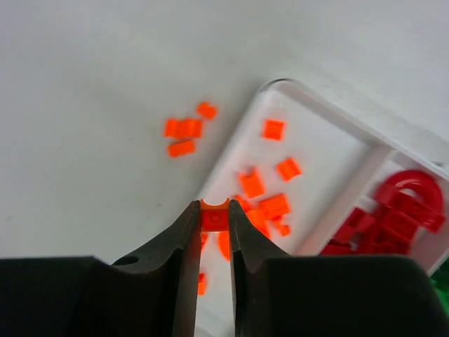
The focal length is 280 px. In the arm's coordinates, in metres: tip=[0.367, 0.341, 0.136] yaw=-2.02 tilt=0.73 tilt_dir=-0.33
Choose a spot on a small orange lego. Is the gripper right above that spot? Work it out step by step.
Small orange lego: pixel (215, 218)
Spot straight below the gripper: (216, 206)
Offset right in the image ≈ 0.002 m
Offset up in the image ≈ -0.001 m
Image right, in the arm's axes = (cos(yaw), sin(yaw)) = (cos(-2.02), sin(-2.02)) = (-0.434, -0.901)
Image up, in the arm's axes = (-sin(yaw), cos(yaw)) = (0.901, -0.434)
Move = offset right × image right + offset up × image up = 0.002 × (-0.434, -0.901) + (-0.001) × (0.901, -0.434) = (-0.002, -0.001) m
Target = tip + move = (0.367, 0.341) + (-0.002, -0.001) = (0.365, 0.340) m
Length of the move = √((-0.002)² + (-0.001)²) = 0.002 m
Lined up (within 0.02 m)? 0.002 < 0.02, so yes
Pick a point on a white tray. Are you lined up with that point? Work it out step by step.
White tray: pixel (330, 105)
Spot straight below the gripper: (216, 206)
Offset right in the image ≈ 0.080 m
Offset up in the image ≈ 0.059 m
Image right, in the arm's axes = (cos(yaw), sin(yaw)) = (cos(-2.02), sin(-2.02)) = (-0.434, -0.901)
Image up, in the arm's axes = (-sin(yaw), cos(yaw)) = (0.901, -0.434)
Move = offset right × image right + offset up × image up = 0.080 × (-0.434, -0.901) + 0.059 × (0.901, -0.434) = (0.018, -0.098) m
Target = tip + move = (0.367, 0.341) + (0.018, -0.098) = (0.385, 0.243) m
Length of the move = √(0.018² + (-0.098)²) = 0.100 m
Lined up (within 0.02 m)? 0.100 ≥ 0.02, so no
